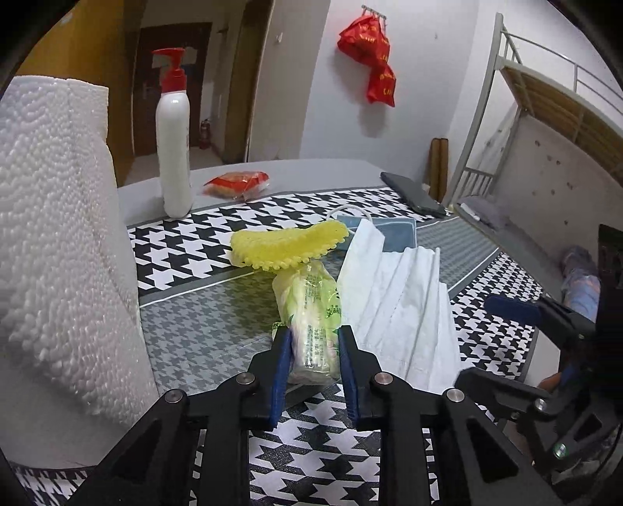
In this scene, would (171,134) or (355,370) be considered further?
(171,134)

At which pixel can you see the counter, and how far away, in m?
[203, 335], 0.149 m

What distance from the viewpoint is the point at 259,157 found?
1.690m

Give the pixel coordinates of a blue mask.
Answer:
(393, 232)

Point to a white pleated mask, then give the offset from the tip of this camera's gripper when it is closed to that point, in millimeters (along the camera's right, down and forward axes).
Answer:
(397, 308), offset (62, -8, 35)

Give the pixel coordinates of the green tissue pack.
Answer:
[312,311]

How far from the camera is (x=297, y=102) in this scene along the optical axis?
3.678 ft

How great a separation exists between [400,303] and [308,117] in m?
1.282

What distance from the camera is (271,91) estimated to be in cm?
130.3

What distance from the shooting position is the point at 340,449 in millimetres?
108

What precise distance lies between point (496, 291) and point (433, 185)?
213.2 centimetres

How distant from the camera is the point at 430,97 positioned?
1.394 metres

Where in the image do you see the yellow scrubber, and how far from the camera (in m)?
(288, 243), 0.145 m

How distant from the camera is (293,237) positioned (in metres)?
0.152

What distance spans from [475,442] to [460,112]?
8.535ft

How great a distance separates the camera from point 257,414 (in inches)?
2.57

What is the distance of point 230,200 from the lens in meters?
0.291

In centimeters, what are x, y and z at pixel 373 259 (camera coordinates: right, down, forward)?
(4.7, -0.9, 18.1)

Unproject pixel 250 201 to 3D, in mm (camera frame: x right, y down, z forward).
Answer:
(-81, -91, 296)

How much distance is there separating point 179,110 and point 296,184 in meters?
0.218

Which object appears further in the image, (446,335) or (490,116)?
(490,116)

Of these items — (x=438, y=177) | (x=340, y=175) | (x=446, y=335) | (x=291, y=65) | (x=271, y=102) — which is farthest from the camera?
(x=438, y=177)
